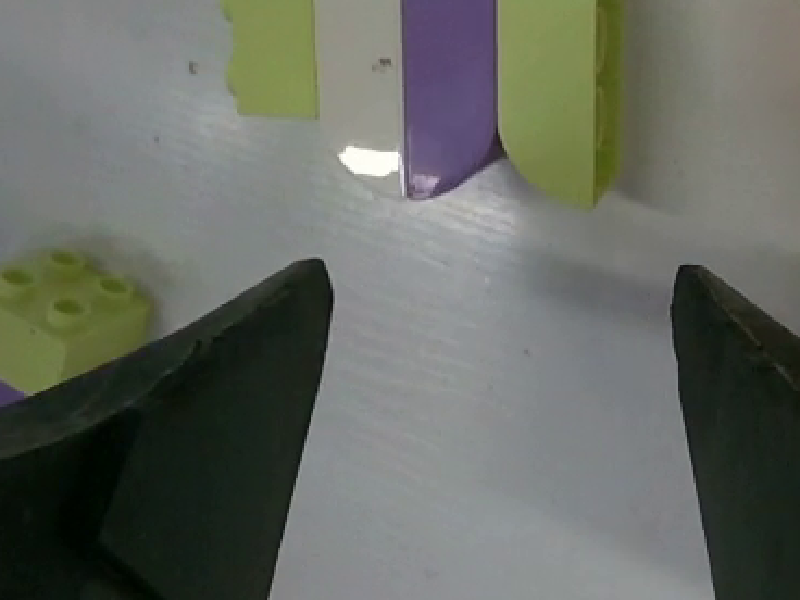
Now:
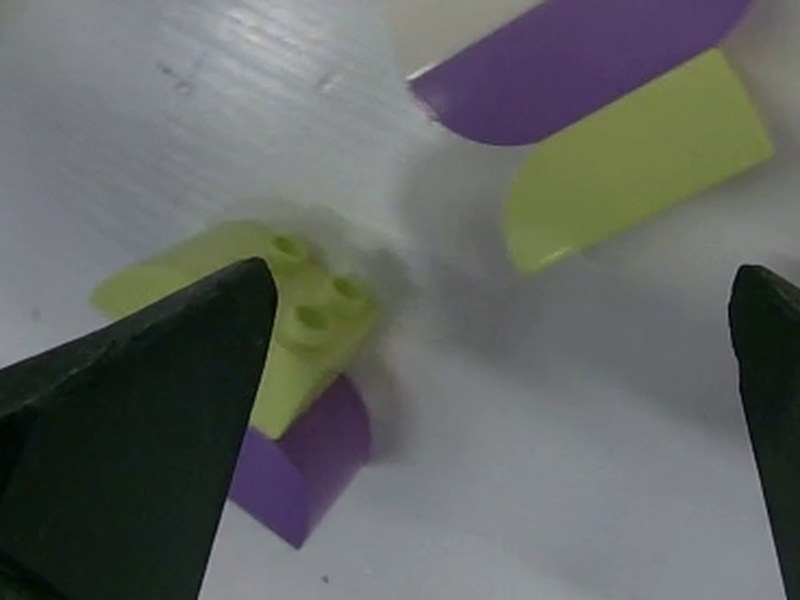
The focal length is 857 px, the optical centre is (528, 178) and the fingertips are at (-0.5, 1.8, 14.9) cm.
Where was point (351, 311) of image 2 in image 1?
[116, 302]
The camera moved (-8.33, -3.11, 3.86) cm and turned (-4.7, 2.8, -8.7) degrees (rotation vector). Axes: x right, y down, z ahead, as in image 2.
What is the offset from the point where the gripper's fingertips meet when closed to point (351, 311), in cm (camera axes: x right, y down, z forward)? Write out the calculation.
Same point in image 1: (116, 302)
Lens distortion: small
With the camera's turn undone = (116, 302) rotated by (4.7, -2.8, 8.7) degrees = (57, 165)
Parallax in x = 57 − 351 = -294 px
Pixels from centre = 57 − 528 = -471 px
Depth = (focal length × move right − pixels from centre × move ahead) ÷ parallax = (857 × (-8.33) − (-471) × 3.86) ÷ (-294) = (-7138.81 − (-1818.06)) ÷ (-294) = -5320.75 ÷ (-294) = 18.1 cm
Right of the camera = (x − centre x) × depth ÷ focal length = (351 − 528) × 18.1 ÷ 857 = -3.7 cm
Down from the camera = (y − centre y) × depth ÷ focal length = (311 − 178) × 18.1 ÷ 857 = 2.8 cm
Offset = (right, down, depth) − fingertips = (-3.7, 2.8, 18.1) − (-0.5, 1.8, 14.9) = (-3.2, 1.0, 3.2) cm
If I closed now, would that point be between the fingertips? no
